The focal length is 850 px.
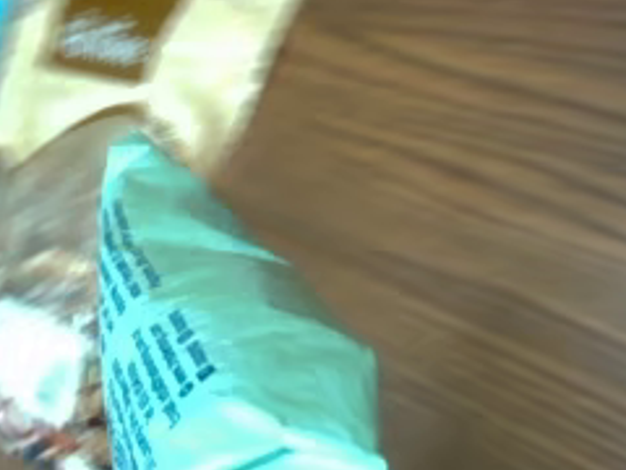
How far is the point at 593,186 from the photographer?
26.4 centimetres

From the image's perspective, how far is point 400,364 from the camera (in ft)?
0.929

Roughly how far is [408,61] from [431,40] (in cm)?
1.0

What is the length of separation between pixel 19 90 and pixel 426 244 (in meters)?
0.207

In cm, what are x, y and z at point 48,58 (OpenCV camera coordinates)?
(-12.0, -7.9, 37.7)

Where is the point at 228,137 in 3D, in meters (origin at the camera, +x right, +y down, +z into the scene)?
(-0.035, -0.039, 0.340)

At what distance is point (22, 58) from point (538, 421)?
27.6 cm

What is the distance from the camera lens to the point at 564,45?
27.8cm

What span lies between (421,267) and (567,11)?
92 millimetres

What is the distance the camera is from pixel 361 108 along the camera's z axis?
314 millimetres

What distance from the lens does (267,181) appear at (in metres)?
0.329

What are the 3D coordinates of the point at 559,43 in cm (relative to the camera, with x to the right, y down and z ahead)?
(7.6, -6.0, 28.0)

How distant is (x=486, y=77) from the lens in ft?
0.951

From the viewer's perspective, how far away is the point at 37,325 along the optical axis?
33.6 cm

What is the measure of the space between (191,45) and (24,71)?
9.5cm

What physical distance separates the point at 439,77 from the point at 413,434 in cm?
12.1

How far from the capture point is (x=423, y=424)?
0.899ft

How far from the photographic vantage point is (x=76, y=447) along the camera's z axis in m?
0.333
